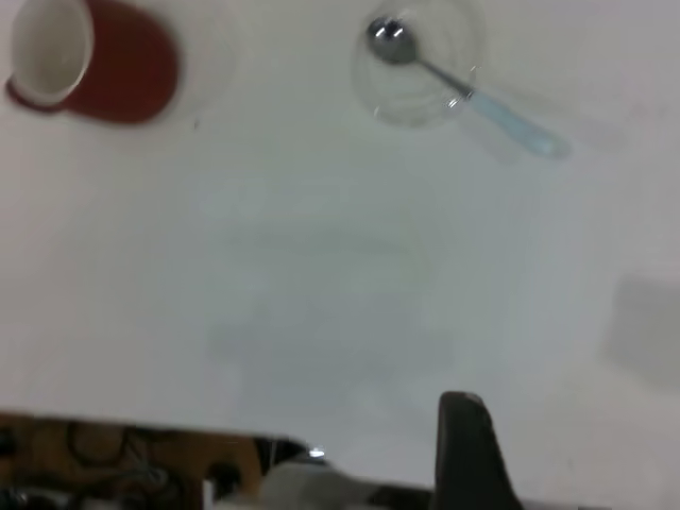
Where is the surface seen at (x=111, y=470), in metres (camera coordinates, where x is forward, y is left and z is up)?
(1.618, 0.552, -0.520)

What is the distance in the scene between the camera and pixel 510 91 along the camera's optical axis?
0.398 meters

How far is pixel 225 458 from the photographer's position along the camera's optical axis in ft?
4.860

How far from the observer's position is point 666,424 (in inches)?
14.82

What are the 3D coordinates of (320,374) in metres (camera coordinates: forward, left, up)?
(0.463, 0.010, -0.082)

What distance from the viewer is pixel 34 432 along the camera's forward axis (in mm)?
1715

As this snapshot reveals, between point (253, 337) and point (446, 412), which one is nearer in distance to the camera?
point (446, 412)

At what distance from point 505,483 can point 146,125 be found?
18.64 inches

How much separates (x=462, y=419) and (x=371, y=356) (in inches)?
13.33

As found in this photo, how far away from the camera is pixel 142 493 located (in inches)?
62.23

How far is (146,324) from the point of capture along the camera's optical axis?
52.2 cm

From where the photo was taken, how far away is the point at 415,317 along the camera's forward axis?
1.417 ft

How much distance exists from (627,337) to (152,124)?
1.214ft

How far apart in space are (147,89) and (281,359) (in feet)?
0.712

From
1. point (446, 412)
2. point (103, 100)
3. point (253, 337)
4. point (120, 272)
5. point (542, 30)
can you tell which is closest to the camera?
point (446, 412)

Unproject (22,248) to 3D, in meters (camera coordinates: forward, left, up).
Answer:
(0.572, 0.273, 0.011)

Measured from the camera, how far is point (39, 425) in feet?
5.601

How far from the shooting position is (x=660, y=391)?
37.7 cm

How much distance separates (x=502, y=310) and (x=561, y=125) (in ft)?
0.386

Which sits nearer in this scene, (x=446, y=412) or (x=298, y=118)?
(x=446, y=412)

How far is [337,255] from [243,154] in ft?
0.342

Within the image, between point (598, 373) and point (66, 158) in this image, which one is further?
point (66, 158)

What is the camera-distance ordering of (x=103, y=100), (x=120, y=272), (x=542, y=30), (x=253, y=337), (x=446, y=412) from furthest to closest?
(x=120, y=272) > (x=253, y=337) > (x=103, y=100) > (x=542, y=30) > (x=446, y=412)
